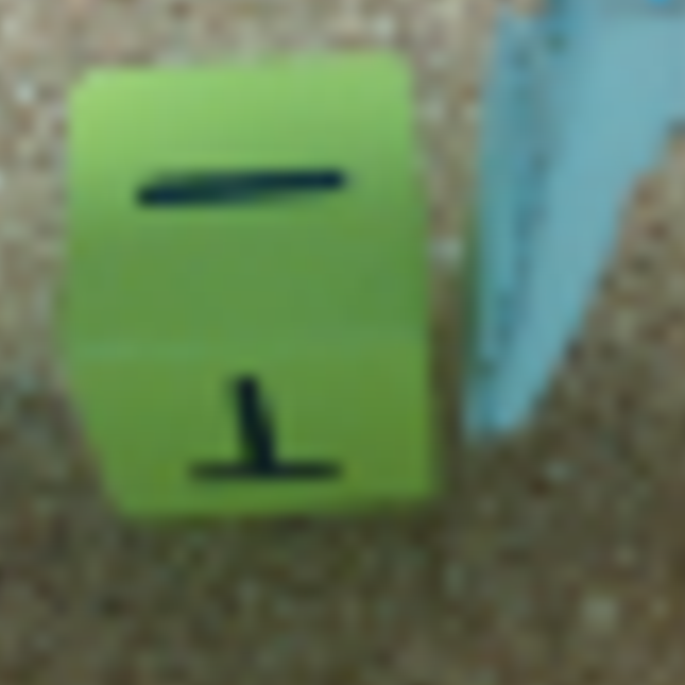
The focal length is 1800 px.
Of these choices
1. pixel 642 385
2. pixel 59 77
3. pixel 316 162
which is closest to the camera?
pixel 316 162

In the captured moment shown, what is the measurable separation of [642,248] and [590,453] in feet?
0.089

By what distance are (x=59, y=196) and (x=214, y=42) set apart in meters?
0.029

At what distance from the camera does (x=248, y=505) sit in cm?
18.7

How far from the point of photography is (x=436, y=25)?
224 millimetres

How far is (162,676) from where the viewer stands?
180 millimetres

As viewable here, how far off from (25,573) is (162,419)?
0.093 ft

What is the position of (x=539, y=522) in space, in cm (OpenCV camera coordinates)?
(2.0, 1.9, 18.7)

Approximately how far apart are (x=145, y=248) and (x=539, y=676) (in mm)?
57

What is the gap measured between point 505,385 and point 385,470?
0.049 ft

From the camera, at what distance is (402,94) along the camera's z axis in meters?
0.172

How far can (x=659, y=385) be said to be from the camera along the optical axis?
0.195m

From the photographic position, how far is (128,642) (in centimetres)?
18.3

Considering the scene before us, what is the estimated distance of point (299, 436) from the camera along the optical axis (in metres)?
0.175

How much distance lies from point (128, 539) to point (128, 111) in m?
0.046

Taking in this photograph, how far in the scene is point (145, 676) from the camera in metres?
0.180

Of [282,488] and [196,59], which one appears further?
[196,59]

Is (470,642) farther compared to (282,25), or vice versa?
(282,25)

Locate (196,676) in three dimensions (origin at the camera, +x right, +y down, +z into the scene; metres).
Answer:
(-0.015, 0.033, 0.180)

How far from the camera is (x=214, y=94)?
0.174 m

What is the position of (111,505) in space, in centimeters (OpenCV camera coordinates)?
(-2.5, 1.7, 19.1)

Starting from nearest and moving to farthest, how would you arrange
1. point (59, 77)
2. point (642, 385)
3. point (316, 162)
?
point (316, 162), point (642, 385), point (59, 77)

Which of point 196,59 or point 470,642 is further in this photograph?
point 196,59
